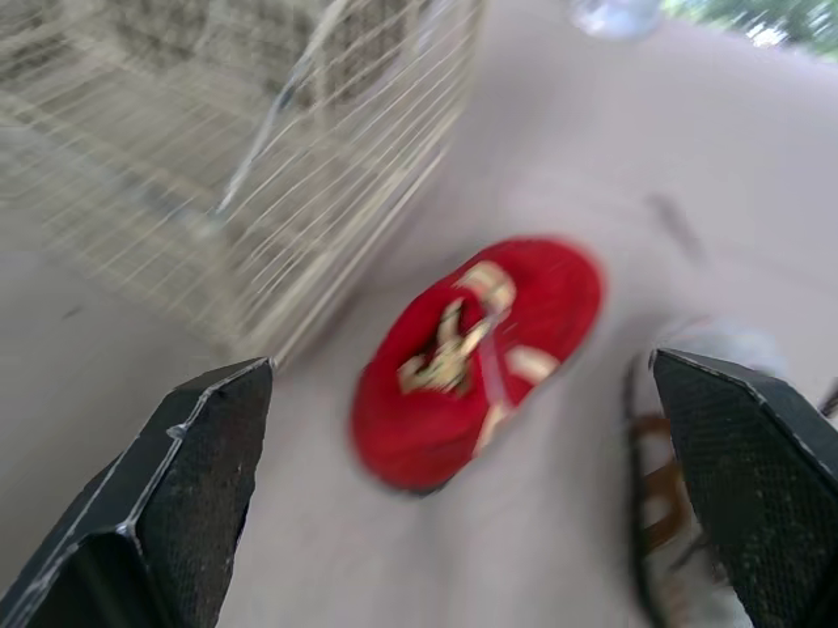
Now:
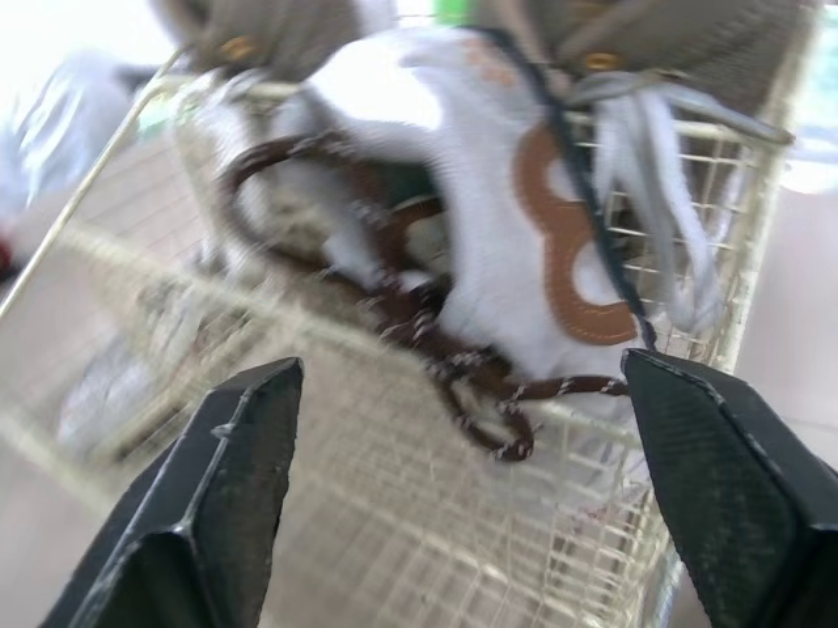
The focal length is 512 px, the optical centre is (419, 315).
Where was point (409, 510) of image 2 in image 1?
[185, 206]
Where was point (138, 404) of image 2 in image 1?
out of view
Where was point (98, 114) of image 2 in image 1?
out of view
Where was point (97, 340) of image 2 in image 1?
out of view
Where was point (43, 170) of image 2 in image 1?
out of view
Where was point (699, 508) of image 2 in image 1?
on the gripper
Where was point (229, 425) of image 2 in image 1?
on the gripper
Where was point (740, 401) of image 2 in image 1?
on the gripper
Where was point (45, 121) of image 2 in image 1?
out of view
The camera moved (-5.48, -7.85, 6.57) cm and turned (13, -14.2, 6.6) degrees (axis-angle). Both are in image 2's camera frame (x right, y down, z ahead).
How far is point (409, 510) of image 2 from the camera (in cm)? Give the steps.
In image 1: (185, 206)
Lens distortion: small
With the camera's turn undone = (185, 206) rotated by (-13, 14.2, -6.6) degrees = (325, 346)
Disparity in y = 346 - 510 = -164 px
Pixels from centre = 346 - 315 = 31 px
Depth = (focal length * move down - pixels from centre * move ahead) / disparity = (512 * (-7.85) - 31 * 6.57) / (-164) = (-4019.2 - 203.67) / (-164) = -4222.87 / (-164) = 25.7 cm
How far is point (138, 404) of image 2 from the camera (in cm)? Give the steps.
In image 1: out of view, so can't triangulate
Depth by eye ≈ 30.9 cm
